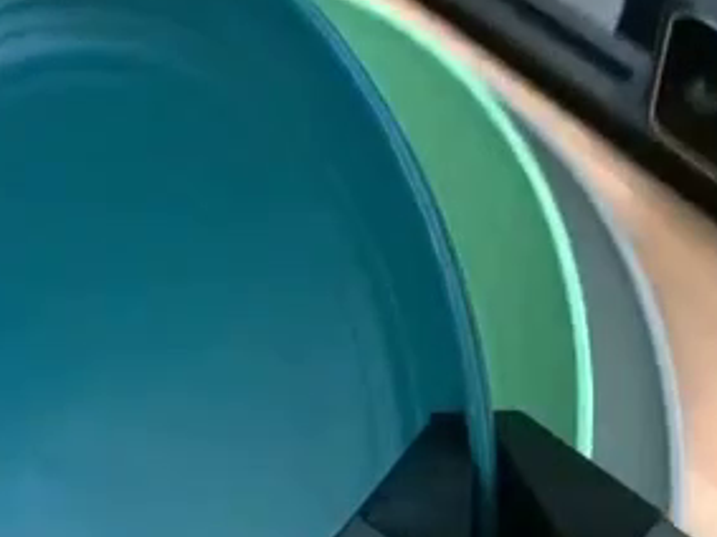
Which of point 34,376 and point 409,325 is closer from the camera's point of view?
point 409,325

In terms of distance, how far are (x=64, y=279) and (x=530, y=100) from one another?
0.438ft

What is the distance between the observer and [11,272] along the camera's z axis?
0.493ft

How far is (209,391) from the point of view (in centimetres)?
13.3

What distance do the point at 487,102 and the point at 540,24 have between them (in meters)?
0.058

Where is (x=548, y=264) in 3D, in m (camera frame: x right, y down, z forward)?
(0.039, -0.001, 0.166)

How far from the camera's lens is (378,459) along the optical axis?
4.67 inches

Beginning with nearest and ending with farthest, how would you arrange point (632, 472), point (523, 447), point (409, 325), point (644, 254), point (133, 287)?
1. point (523, 447)
2. point (409, 325)
3. point (133, 287)
4. point (632, 472)
5. point (644, 254)

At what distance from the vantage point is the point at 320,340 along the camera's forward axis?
0.409ft

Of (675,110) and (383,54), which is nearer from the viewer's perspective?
(675,110)

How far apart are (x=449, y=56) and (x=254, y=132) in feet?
0.261

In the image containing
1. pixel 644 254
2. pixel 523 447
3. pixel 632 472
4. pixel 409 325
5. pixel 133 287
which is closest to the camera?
pixel 523 447

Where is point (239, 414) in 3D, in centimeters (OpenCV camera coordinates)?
(-1.9, 2.3, 13.1)

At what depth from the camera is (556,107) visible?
0.721 ft

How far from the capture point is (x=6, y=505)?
0.147 metres

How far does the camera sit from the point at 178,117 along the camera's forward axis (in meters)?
0.134

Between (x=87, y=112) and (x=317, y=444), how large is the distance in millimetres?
69

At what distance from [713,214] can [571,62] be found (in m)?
0.055

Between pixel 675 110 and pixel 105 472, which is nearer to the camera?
pixel 105 472

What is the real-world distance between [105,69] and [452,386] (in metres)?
0.080

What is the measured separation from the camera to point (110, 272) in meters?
0.142

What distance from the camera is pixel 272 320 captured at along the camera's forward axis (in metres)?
0.129

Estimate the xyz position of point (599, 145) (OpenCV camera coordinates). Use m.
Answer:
(0.063, -0.032, 0.213)
